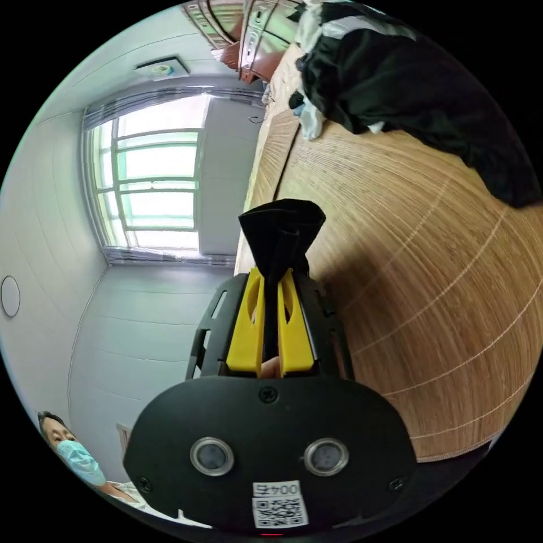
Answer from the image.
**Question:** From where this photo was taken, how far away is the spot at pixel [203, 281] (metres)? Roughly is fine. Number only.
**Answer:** 2.75

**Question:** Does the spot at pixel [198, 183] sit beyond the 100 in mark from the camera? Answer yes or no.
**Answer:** No

